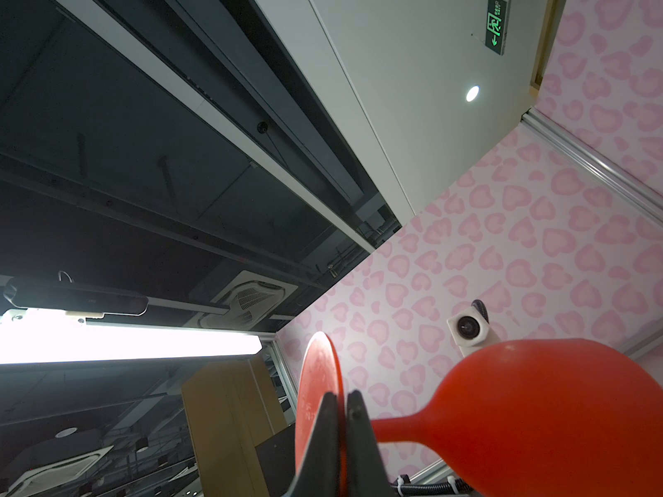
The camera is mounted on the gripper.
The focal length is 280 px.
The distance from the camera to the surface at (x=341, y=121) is 1879 mm.
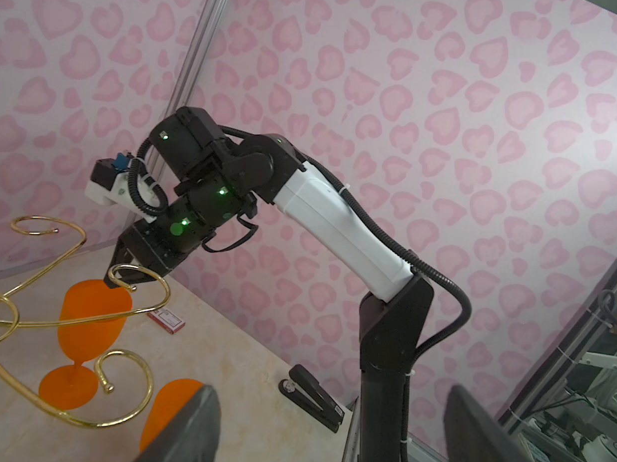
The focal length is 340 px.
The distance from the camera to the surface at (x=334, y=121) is 753 mm.
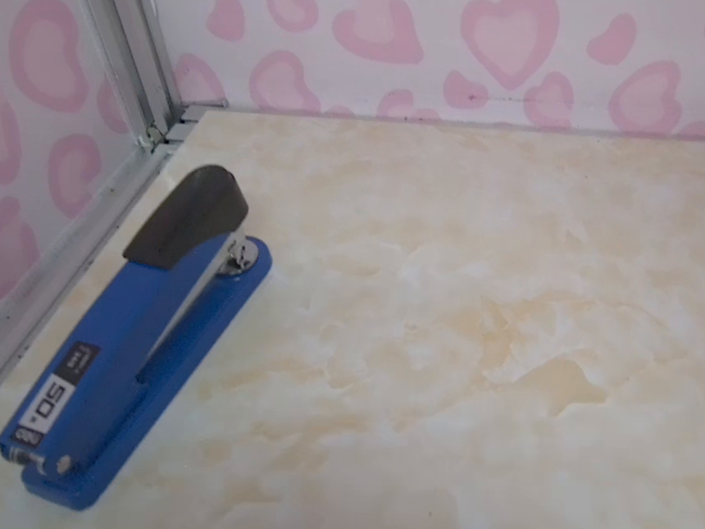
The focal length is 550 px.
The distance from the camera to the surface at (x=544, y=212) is 341 mm.
